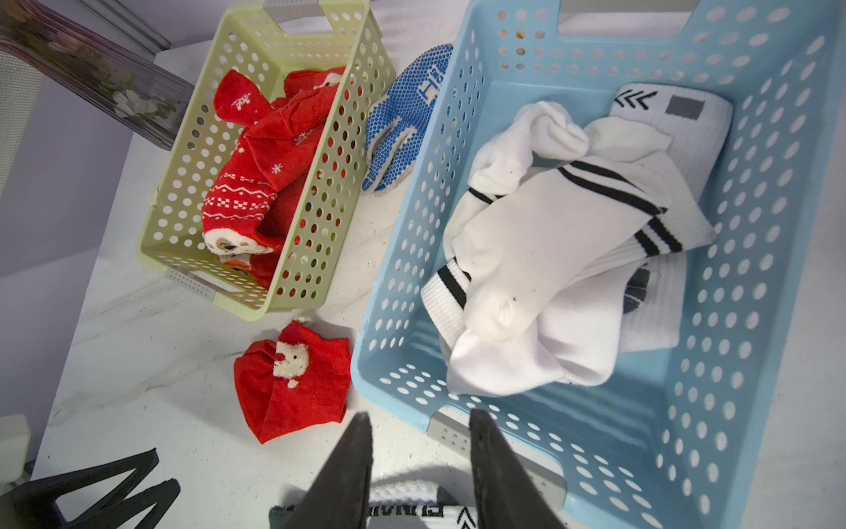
<question>If the gripper's fingertips can go 8.8cm, is the blue basket seen at (653, 439) too far away to reach in a straight line? Answer in JSON.</question>
<answer>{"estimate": true}</answer>
<question>When the blue dotted glove is the comparison point, does the blue basket seen at (653, 439) sit closer to the camera or farther from it? Answer in JSON.</question>
<answer>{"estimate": "closer"}</answer>
<question>Should the gripper go up or down in the frame to retreat from the blue dotted glove? Answer in JSON.</question>
<answer>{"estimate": "down"}</answer>
